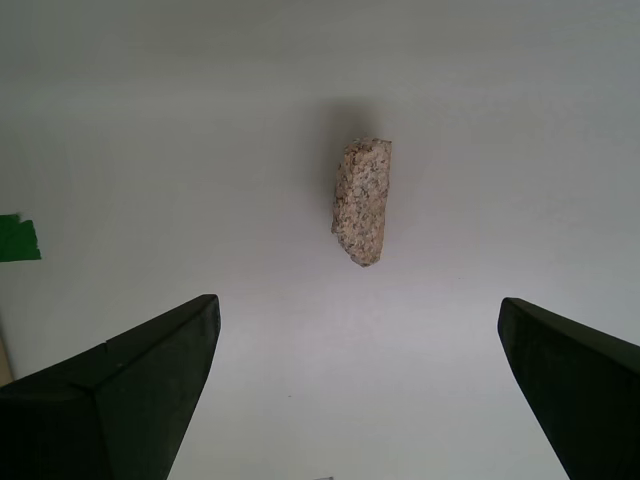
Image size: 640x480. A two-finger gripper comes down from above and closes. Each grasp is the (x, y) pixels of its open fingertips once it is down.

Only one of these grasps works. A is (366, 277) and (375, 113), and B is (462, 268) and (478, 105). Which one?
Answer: A

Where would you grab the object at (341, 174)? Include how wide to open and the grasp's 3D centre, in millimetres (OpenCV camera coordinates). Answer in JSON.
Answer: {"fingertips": [[307, 201], [401, 199]], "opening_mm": 50, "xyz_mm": [15, -22, 207]}

